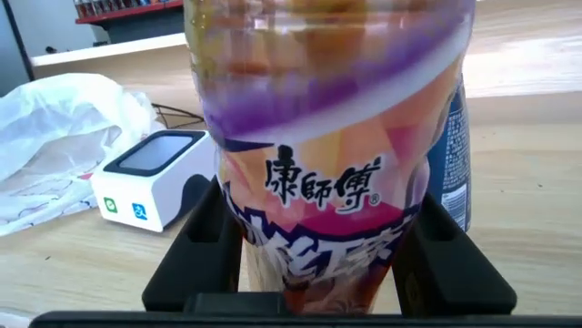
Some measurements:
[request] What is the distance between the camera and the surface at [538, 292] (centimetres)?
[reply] It's roughly 19.2 cm from the lens.
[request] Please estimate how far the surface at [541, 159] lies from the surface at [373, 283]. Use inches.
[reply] 13.3 in or so.
